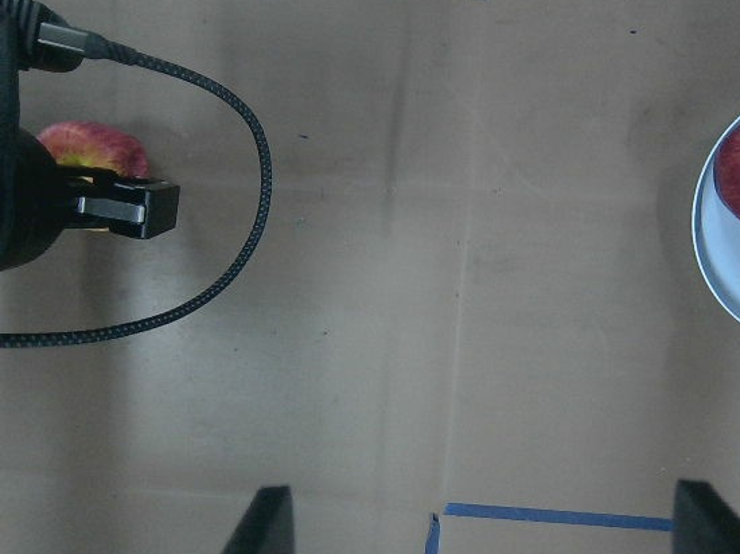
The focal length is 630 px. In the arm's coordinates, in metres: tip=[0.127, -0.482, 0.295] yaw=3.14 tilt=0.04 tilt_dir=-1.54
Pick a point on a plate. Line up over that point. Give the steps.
Plate: at (728, 242)
Spot straight below the gripper: (454, 330)
Offset right in the picture: about 0.192 m
Offset up in the picture: about 0.059 m
Picture right, in the arm's axes = (cos(yaw), sin(yaw)) = (cos(3.14), sin(3.14)) = (-1.000, 0.002)
Picture up, in the arm's axes = (-sin(yaw), cos(yaw)) = (-0.002, -1.000)
Move = offset right * picture right + offset up * picture up = 0.192 * (-1.000, 0.002) + 0.059 * (-0.002, -1.000) = (-0.192, -0.059) m
Goal = tip + move = (0.127, -0.482) + (-0.192, -0.059) = (-0.065, -0.541) m
Length of the move = sqrt((-0.192)^2 + (-0.059)^2) = 0.201 m
Lined up to begin with (within 0.02 m)? 0.201 >= 0.02, so no
